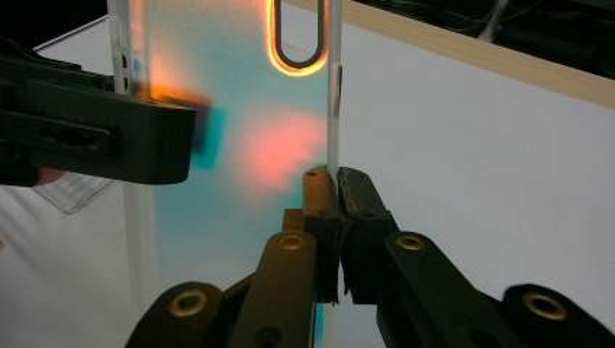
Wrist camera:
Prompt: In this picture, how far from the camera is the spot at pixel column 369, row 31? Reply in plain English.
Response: The camera sees the spot at pixel column 369, row 31 at a depth of 394 millimeters.

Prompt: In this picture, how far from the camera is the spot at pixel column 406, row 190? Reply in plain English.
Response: The camera sees the spot at pixel column 406, row 190 at a depth of 251 millimeters.

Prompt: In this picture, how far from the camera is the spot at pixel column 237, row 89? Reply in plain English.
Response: The camera sees the spot at pixel column 237, row 89 at a depth of 92 millimeters.

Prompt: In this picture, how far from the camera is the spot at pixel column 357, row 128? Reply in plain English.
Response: The camera sees the spot at pixel column 357, row 128 at a depth of 293 millimeters.

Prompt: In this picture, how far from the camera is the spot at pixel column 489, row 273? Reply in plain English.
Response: The camera sees the spot at pixel column 489, row 273 at a depth of 210 millimeters.

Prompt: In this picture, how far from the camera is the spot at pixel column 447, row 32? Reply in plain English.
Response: The camera sees the spot at pixel column 447, row 32 at a depth of 422 millimeters.

